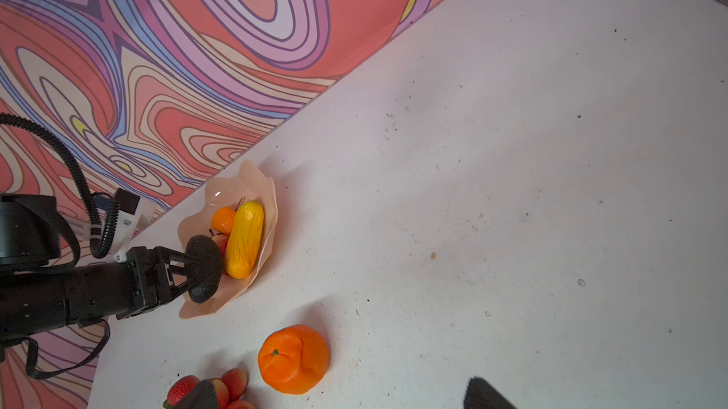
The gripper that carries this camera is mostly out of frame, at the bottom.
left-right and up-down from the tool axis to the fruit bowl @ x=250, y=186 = Left by 0.153 m, down by 0.058 m.
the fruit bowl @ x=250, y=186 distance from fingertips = 0.449 m.
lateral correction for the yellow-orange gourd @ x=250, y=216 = Left.
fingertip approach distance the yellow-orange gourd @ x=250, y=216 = 0.359 m.
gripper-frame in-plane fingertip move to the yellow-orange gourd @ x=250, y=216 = Left by 0.141 m, down by 0.089 m.
